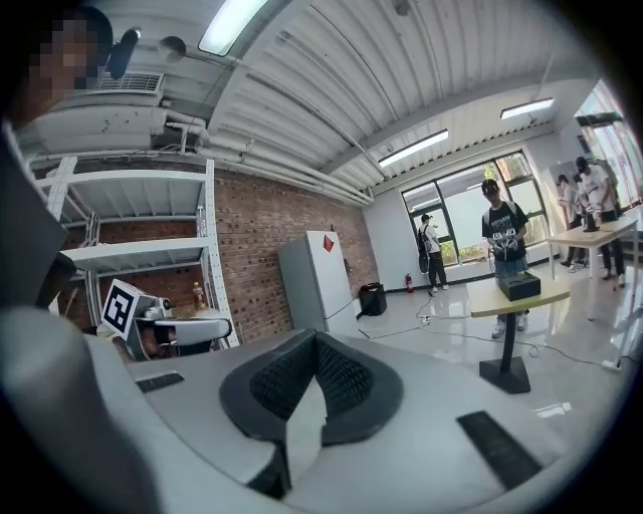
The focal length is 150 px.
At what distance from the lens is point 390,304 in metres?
2.903

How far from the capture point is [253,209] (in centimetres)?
166.0

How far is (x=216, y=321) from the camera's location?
183 millimetres

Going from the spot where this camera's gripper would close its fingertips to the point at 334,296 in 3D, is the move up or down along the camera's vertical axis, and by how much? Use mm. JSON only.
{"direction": "down", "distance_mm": 341}

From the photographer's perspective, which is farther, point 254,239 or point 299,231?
point 299,231

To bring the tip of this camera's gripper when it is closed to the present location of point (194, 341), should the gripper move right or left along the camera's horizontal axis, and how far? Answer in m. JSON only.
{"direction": "left", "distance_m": 0.160}

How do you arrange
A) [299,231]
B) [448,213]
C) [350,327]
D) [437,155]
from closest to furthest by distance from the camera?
[350,327] < [299,231] < [437,155] < [448,213]

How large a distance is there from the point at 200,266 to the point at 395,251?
3.887 metres

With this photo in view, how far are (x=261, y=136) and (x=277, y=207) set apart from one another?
93.5cm

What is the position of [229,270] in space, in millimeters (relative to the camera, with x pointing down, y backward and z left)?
(139, -1339, 854)

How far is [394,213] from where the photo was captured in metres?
3.537

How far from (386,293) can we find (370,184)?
9.432 ft

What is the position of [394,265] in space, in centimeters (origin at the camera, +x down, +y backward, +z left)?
(23.8, -362.6, -195.9)

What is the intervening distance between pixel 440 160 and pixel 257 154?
12.230 ft

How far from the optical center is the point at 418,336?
1.521 metres

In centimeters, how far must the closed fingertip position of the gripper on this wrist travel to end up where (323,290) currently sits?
126.6

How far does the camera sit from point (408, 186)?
327.8 cm

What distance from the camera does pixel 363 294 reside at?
2767mm

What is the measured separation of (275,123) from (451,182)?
152.18 inches

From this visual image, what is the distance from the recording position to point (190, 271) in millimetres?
1068

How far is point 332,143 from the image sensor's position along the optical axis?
1924 mm

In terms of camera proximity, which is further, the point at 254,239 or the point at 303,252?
the point at 254,239

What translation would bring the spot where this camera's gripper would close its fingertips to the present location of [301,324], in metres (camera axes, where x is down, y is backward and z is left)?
(0.687, -1.436, 0.165)

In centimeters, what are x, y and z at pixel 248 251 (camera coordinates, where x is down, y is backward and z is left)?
(-5.1, -152.2, 73.5)

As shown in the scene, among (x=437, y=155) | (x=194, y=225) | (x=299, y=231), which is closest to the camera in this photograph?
(x=194, y=225)

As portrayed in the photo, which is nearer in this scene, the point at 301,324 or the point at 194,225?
the point at 194,225

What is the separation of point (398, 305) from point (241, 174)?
3403 millimetres
